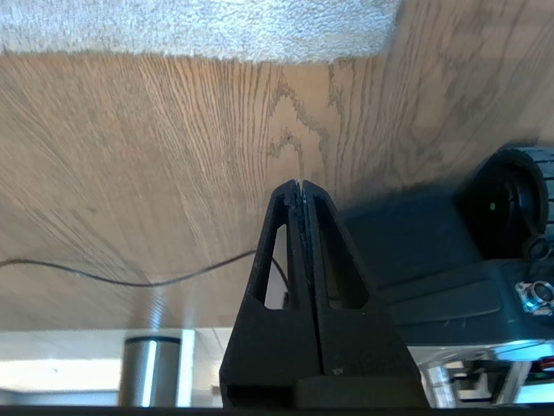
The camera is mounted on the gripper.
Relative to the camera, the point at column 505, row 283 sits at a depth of 36.0 cm.
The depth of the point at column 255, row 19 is 30.7 cm.
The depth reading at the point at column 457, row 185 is 56.7 cm.
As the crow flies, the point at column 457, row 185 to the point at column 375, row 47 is 30.9 cm.
